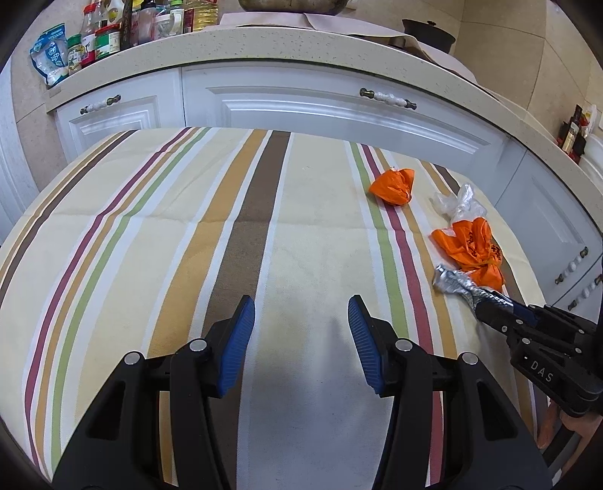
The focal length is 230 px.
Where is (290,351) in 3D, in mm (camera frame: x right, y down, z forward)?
(-7, 65, 129)

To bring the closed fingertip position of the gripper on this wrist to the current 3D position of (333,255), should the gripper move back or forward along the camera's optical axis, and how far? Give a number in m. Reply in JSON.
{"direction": "forward", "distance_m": 0.053}

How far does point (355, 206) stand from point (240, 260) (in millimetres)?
128

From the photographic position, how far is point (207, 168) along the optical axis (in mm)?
250

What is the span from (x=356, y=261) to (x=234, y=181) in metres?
0.151

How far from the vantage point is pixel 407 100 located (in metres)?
0.352

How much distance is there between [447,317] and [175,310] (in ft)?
0.664

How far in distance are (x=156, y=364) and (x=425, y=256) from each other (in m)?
0.215

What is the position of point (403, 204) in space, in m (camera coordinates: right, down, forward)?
(0.116, -0.044, 0.246)

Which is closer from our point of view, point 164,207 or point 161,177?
point 164,207

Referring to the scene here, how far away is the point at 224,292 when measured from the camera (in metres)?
0.150

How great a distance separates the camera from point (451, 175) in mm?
342

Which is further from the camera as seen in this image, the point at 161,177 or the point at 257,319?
the point at 161,177

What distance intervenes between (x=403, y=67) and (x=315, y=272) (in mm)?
398

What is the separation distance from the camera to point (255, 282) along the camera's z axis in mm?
158

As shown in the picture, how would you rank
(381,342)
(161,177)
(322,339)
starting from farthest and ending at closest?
(161,177), (322,339), (381,342)

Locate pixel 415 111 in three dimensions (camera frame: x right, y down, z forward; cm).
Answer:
(23.1, -26.9, 37.7)

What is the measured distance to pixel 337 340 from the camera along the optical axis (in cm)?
13.6

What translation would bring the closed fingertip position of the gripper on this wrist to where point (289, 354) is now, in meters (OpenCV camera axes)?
(-0.007, 0.031, -0.003)

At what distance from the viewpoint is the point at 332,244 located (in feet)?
0.626

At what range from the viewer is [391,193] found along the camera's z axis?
0.219m

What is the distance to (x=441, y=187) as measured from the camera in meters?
0.297

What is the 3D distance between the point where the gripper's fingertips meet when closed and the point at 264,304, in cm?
3.1

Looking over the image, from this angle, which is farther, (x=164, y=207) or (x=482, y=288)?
(x=164, y=207)

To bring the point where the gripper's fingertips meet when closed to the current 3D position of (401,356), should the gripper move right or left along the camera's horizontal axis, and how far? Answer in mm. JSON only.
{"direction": "right", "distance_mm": 35}

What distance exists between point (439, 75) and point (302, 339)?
488 mm

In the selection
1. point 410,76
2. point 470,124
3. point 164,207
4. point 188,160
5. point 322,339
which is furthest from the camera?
point 470,124
